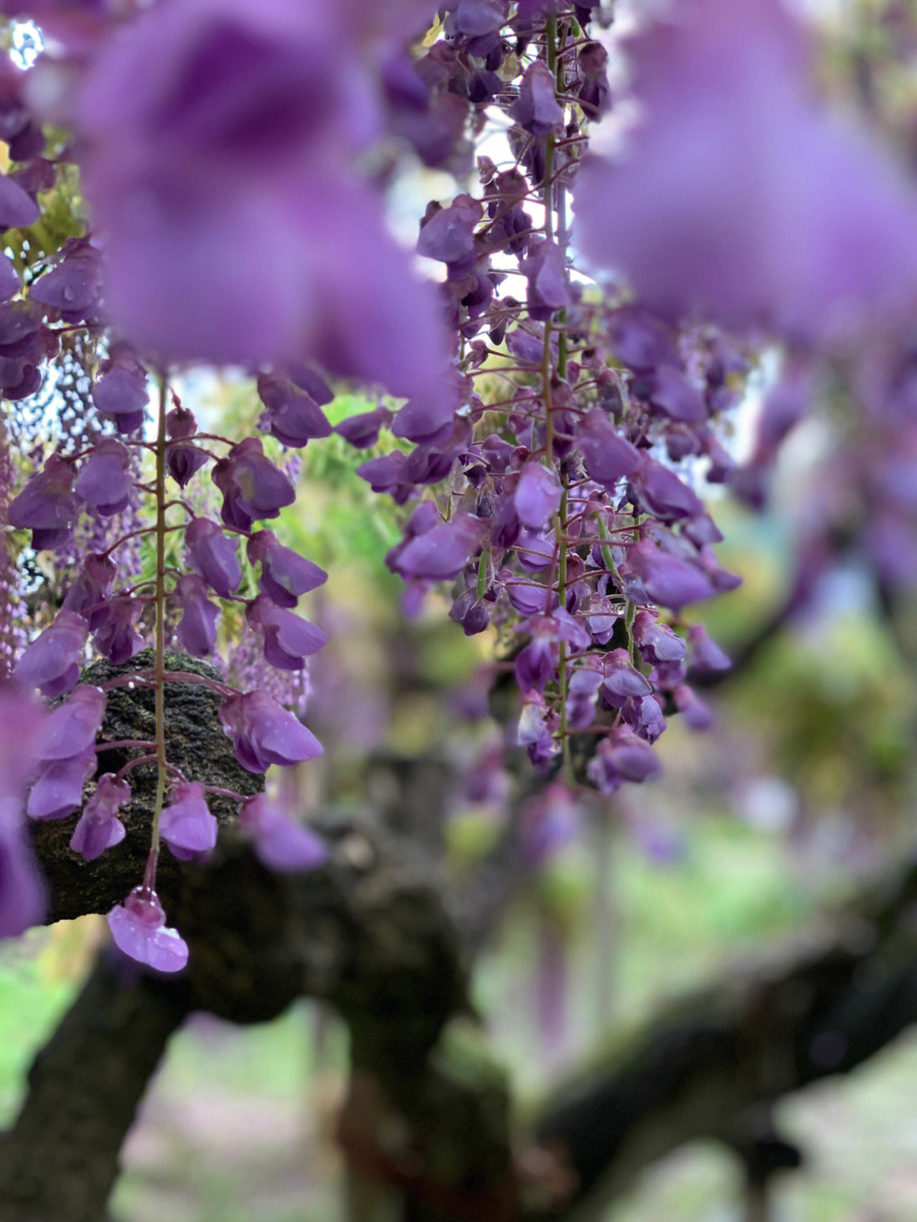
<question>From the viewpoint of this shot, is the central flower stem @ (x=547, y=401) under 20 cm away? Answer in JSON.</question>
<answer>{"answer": false}</answer>
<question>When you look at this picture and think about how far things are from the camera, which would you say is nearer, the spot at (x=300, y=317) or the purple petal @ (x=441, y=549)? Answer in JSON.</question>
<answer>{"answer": "spot at (x=300, y=317)"}</answer>
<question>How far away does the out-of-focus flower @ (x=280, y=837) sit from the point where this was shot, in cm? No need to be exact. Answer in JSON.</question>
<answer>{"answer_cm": 42}</answer>
